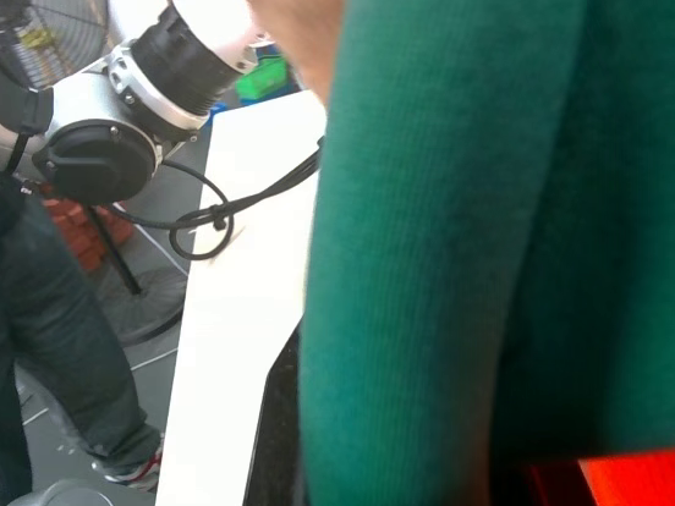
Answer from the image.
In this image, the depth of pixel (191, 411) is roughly 11.9 inches.
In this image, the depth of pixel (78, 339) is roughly 32.3 inches.
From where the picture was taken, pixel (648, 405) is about 2.3 inches away.
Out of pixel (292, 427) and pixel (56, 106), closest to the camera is pixel (292, 427).
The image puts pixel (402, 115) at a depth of 2.0 inches.
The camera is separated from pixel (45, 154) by 11.2 inches.
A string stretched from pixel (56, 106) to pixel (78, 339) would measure 25.5 inches.
